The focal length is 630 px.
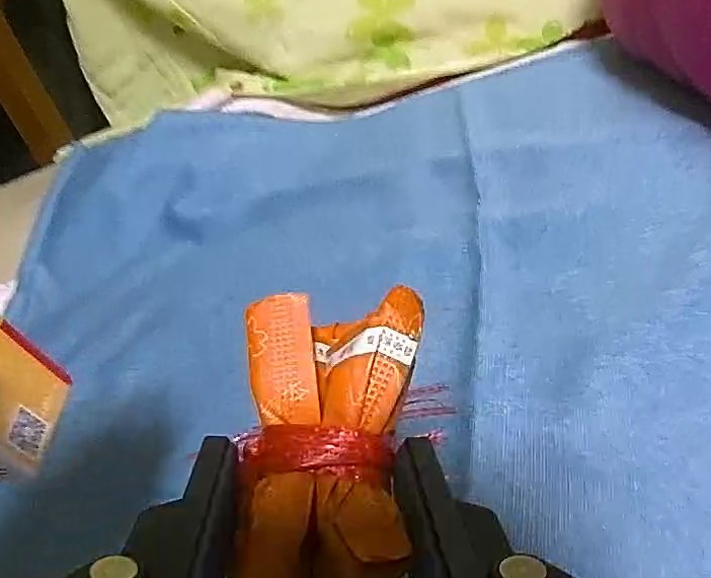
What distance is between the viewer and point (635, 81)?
1.575 ft

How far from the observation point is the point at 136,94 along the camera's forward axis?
1031 millimetres

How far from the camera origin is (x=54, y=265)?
0.626 metres

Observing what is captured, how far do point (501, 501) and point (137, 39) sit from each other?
101.0cm

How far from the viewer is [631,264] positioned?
0.297m

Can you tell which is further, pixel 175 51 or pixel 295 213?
pixel 175 51

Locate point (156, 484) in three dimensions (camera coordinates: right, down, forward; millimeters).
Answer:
(-107, 107, 315)

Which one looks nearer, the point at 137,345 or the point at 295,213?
the point at 137,345

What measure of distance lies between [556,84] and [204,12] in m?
0.519

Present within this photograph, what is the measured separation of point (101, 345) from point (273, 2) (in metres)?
0.547

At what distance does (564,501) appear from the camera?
0.209 meters

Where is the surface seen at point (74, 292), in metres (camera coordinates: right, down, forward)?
(-0.284, 0.004, 0.585)

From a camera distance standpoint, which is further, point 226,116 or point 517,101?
point 226,116

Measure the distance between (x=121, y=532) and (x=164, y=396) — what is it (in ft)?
0.344

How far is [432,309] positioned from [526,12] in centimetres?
53.6

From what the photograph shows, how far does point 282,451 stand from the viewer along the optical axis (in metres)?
0.117

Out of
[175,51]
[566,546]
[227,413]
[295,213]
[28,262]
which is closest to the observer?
[566,546]

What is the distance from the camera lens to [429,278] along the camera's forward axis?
0.360 m

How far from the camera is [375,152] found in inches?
21.70

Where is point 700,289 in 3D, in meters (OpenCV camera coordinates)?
(0.164, 0.000, 0.263)

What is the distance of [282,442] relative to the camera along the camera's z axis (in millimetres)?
118

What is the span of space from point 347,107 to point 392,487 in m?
0.694

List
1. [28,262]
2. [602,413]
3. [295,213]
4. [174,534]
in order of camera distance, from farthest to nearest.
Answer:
[28,262] > [295,213] > [602,413] > [174,534]
